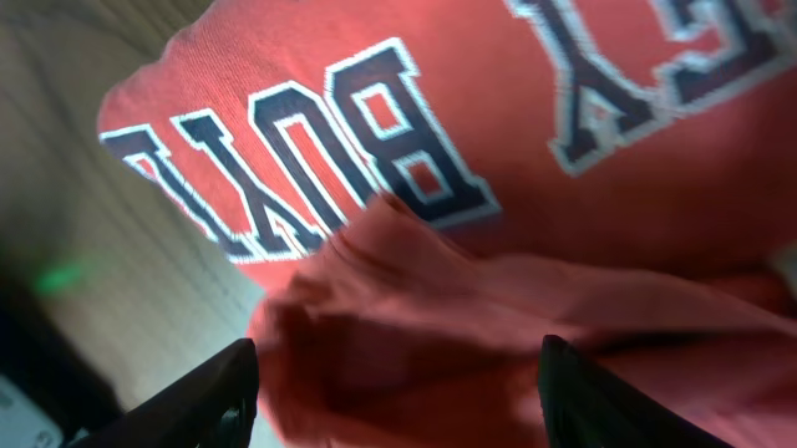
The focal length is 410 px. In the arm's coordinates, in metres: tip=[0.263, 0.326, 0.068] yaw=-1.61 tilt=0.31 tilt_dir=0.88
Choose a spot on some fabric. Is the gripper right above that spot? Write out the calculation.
Fabric: at (402, 329)
Where the gripper would land: (418, 314)
Offset right in the image ≈ -0.005 m
Offset up in the image ≈ -0.006 m
Image right, in the arm's axes = (cos(yaw), sin(yaw)) = (cos(-1.61), sin(-1.61)) = (-0.039, -0.999)
Image up, in the arm's axes = (-sin(yaw), cos(yaw)) = (0.999, -0.039)
Move = offset right · image right + offset up · image up = -0.005 · (-0.039, -0.999) + (-0.006) · (0.999, -0.039) = (-0.006, 0.005) m
New position = tip + move = (0.263, 0.326) + (-0.006, 0.005) = (0.257, 0.331) m
Distance to move = √((-0.006)² + 0.005²) = 0.008 m
Lined up (within 0.02 m)? 0.008 < 0.02, so yes
